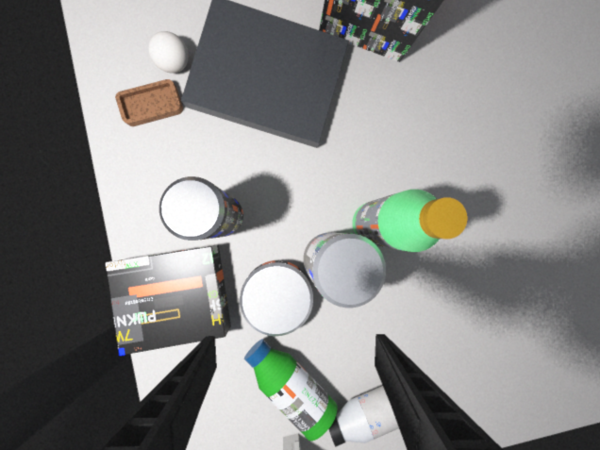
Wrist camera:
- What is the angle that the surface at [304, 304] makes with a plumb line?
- 89 degrees.
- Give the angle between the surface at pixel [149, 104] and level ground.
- 0 degrees.
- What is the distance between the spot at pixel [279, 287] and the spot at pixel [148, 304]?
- 144 mm.
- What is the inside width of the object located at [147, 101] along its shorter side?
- 30 mm.
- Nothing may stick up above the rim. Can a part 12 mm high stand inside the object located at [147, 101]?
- No.
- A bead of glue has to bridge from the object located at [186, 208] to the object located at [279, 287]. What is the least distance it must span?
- 50 mm.
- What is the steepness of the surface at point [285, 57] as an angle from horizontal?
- 0 degrees.
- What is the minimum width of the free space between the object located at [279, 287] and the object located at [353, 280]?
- 4 mm.
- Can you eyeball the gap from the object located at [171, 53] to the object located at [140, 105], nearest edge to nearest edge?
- 7 mm.
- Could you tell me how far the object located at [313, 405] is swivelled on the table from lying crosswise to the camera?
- 47 degrees.
